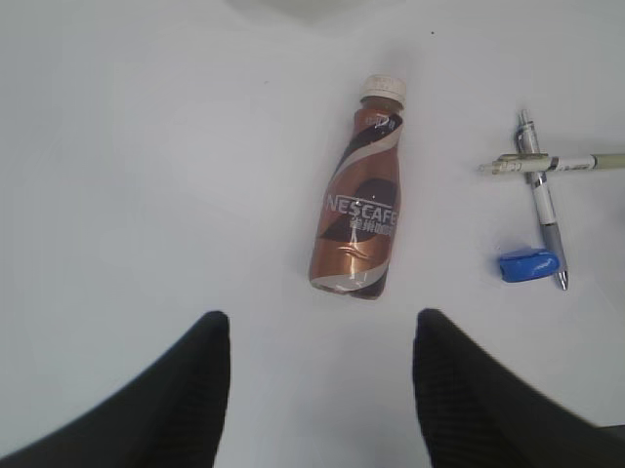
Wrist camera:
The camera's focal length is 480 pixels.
Judging from the image, how far is pixel 520,254 from the coffee bottle near 360,200?
(1) 71 mm (2) 137 mm
2

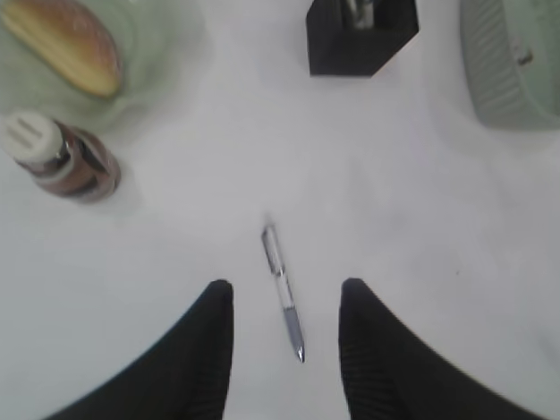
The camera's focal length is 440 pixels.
Judging from the image, how far is pixel 491,275 from the pen near 276,264?
(1) 82 mm (2) 141 mm (3) 242 mm
3

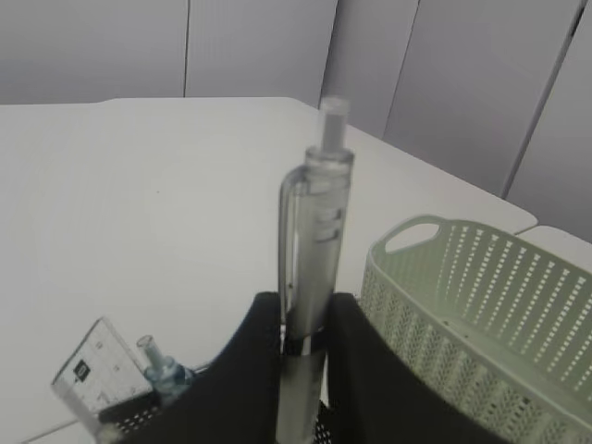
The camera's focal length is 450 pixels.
Judging from the image, how far is the translucent click pen near 310,277 from pixel 109,119?
(1) 2186 mm (2) 672 mm (3) 996 mm (4) 1476 mm
2

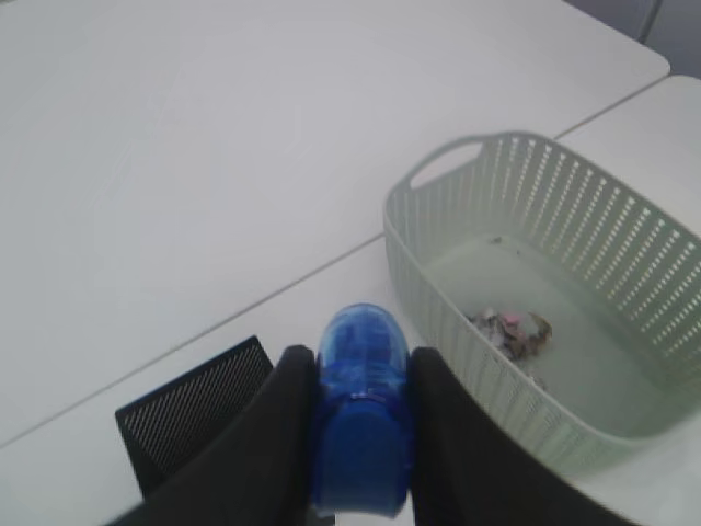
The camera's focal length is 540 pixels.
Judging from the image, how far is pixel 21,55 from the blue pencil sharpener near 360,429?
(1) 98 mm (2) 700 mm (3) 189 mm (4) 364 mm
2

